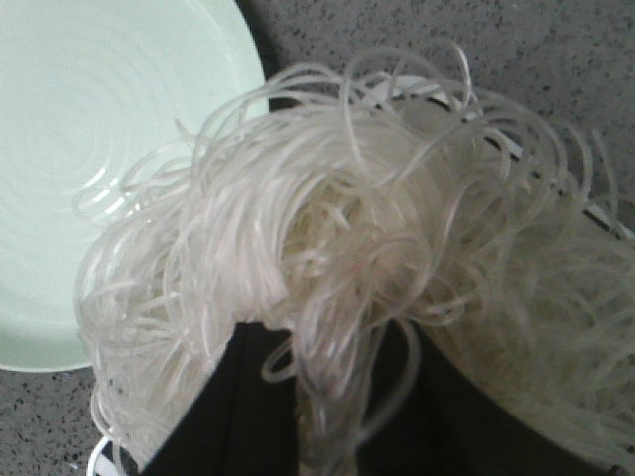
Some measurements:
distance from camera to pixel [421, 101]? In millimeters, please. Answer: About 176 mm.
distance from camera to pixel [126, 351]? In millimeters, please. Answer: About 144 mm.
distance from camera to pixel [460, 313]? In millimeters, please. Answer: About 108 mm.
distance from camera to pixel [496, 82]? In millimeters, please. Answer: About 197 mm.
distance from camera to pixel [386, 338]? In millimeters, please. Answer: About 91 mm.
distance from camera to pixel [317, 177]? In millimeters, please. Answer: About 117 mm.
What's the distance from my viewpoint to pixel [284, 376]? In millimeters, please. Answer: Looks like 86 mm.
